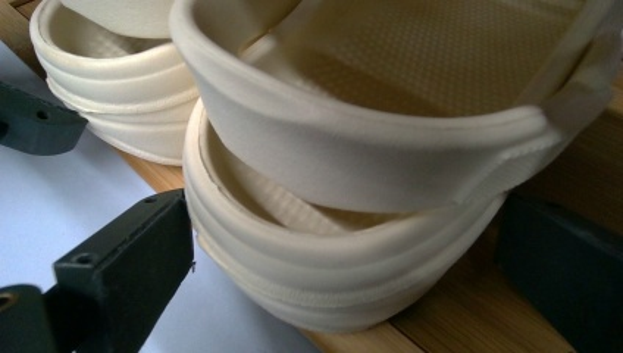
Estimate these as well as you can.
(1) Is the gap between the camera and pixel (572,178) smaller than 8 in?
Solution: Yes.
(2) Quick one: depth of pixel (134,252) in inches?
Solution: It's about 2.5 in away.
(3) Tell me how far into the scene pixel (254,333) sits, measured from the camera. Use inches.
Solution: It's roughly 4.4 in from the lens.
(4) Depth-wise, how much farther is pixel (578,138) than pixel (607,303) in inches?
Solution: Pixel (578,138) is 3.5 in farther back.
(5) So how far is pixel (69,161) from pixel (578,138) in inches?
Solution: Estimated: 9.6 in.
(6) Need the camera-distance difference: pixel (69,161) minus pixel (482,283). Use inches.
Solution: By about 1.6 in.
